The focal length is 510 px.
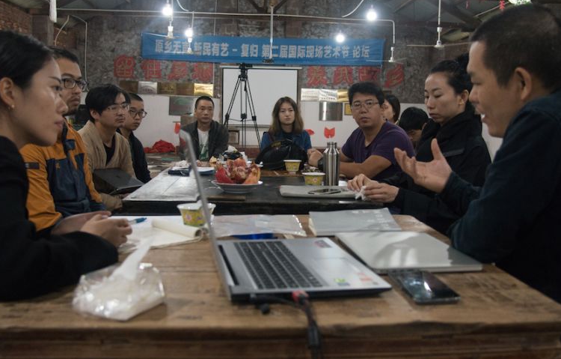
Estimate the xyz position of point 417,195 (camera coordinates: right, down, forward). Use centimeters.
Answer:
(53, 6, 196)

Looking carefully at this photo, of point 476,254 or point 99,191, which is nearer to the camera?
point 476,254

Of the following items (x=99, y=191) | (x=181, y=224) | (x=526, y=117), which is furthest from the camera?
(x=99, y=191)

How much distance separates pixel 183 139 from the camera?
1.11 m

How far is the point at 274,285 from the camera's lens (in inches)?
37.7

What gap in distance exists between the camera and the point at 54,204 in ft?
6.72

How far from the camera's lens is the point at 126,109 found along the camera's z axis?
328cm

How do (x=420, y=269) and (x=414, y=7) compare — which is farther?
(x=414, y=7)

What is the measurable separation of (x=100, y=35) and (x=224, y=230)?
1148 cm

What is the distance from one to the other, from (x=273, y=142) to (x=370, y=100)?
996 millimetres

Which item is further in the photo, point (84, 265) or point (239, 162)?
point (239, 162)

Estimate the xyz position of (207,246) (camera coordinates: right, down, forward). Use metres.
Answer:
(-0.20, 0.18, 1.35)

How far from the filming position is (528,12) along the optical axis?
3.96 ft

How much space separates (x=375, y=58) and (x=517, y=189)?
9.86 metres

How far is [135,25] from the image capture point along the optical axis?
11746 mm

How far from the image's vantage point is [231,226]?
1.56 m

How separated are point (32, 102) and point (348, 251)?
879 mm

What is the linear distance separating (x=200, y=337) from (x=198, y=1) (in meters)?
11.9

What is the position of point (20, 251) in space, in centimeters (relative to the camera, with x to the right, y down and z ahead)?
(-47, 13, 91)

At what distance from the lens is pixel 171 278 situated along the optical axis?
108 centimetres

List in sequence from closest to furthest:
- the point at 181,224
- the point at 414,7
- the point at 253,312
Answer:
the point at 253,312
the point at 181,224
the point at 414,7

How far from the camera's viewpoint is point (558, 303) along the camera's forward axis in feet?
3.41

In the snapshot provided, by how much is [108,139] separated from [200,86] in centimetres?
854
